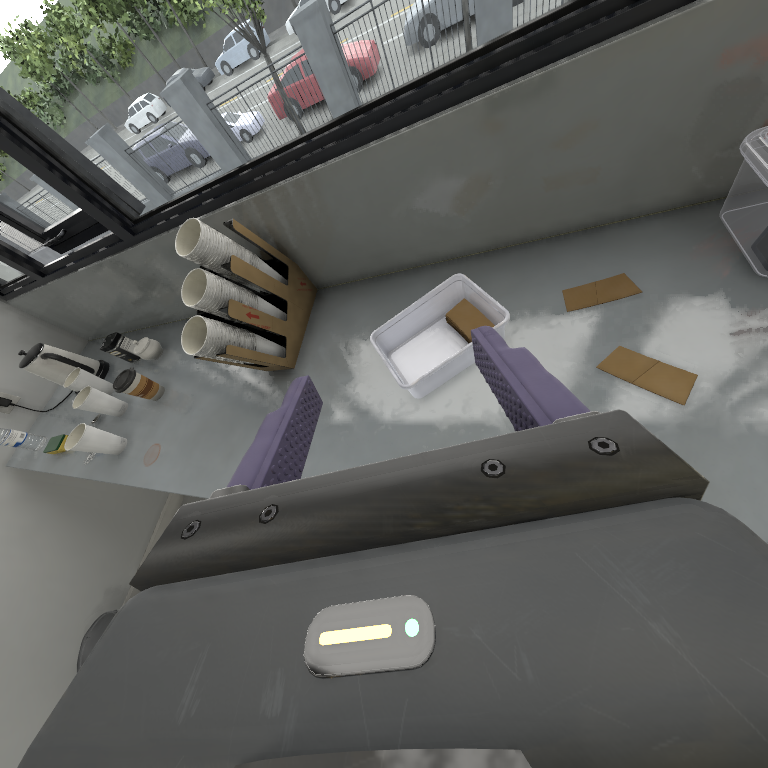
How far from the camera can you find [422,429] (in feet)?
1.96

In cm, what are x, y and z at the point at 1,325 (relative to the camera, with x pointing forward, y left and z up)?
(129.3, 175.4, 26.8)

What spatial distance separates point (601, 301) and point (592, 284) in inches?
1.88

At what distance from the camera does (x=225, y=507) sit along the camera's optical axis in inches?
2.76

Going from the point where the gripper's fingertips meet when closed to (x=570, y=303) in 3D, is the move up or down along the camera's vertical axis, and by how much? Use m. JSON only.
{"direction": "up", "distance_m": 0.160}

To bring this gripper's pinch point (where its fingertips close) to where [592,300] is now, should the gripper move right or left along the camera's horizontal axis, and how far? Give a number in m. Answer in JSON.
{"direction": "right", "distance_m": 0.420}

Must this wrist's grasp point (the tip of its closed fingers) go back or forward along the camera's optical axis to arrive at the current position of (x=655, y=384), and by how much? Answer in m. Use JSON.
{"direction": "forward", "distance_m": 0.319}

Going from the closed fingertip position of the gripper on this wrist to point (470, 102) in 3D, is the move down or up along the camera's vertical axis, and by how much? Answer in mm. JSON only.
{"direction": "up", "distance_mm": 478}

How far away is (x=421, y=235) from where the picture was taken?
0.72 m

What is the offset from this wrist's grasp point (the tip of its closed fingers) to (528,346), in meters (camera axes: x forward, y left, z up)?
(0.434, -0.296, 0.070)

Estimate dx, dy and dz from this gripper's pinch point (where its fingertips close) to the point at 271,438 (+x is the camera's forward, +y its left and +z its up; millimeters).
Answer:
(-40, 49, -30)

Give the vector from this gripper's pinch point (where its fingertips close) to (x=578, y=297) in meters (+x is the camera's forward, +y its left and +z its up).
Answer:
(0.436, -0.402, 0.172)

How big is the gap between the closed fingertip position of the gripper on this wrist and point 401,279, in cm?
73.1

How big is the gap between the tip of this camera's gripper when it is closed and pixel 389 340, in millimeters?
543

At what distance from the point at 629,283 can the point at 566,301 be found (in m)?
0.11

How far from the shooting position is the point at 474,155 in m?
0.55

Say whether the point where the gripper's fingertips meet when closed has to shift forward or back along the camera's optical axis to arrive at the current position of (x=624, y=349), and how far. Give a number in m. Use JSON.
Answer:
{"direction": "forward", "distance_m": 0.360}

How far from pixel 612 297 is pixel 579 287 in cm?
6.3

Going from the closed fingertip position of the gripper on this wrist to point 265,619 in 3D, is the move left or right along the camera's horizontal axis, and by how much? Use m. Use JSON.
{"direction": "left", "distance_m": 0.023}

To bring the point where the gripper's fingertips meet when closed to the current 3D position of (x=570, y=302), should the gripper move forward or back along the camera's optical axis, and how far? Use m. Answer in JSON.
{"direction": "forward", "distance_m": 0.438}
